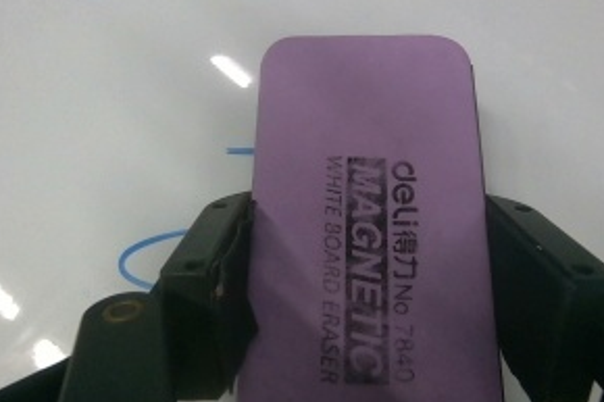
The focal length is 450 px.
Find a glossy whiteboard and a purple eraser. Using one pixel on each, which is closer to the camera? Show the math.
Glossy whiteboard: at (67, 117), depth ~ 13.4 cm
Purple eraser: at (371, 378), depth ~ 7.8 cm
Comparison: 7.8 < 13.4
Closer to the camera: purple eraser
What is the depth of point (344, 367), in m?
0.078
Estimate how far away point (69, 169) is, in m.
0.129
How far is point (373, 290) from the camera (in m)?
0.081
